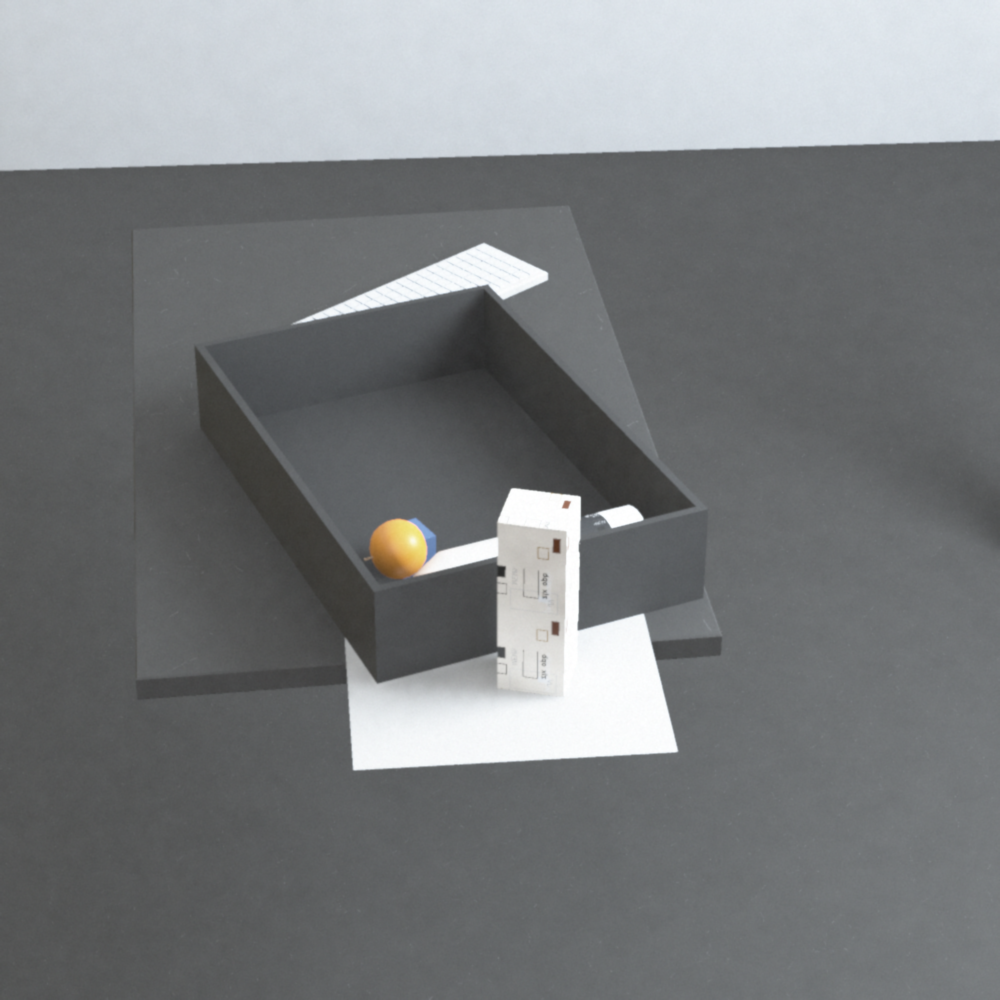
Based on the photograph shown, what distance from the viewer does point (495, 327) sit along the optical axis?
10.500 feet

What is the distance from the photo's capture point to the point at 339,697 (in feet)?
12.447

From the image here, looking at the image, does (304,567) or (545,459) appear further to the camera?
(545,459)

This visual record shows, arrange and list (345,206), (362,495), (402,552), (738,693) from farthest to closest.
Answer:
1. (345,206)
2. (738,693)
3. (362,495)
4. (402,552)

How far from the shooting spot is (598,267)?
5.030 metres

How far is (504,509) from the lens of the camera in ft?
8.461

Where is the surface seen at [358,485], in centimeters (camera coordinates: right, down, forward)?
(-17.2, -1.8, 301.9)

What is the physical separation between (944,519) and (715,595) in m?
0.468

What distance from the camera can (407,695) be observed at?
266.2 centimetres

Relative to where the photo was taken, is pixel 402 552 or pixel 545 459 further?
pixel 545 459

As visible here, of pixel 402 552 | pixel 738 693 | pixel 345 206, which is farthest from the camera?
pixel 345 206

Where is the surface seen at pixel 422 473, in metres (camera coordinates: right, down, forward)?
(-0.095, -0.033, 3.043)

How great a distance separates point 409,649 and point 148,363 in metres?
0.791

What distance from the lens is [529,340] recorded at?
10.182 feet

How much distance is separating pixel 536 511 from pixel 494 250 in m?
1.026

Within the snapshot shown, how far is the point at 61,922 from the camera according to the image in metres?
3.362

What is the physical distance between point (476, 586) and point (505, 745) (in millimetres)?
185

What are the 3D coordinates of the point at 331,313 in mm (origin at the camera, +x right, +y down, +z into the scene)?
(-229, -254, 3369)

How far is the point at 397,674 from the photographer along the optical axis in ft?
8.808

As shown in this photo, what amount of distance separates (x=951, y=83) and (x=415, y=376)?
262.7cm

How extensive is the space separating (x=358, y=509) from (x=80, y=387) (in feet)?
5.776

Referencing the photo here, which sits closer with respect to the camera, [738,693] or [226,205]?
[738,693]

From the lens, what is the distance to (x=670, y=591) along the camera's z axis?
279.3cm
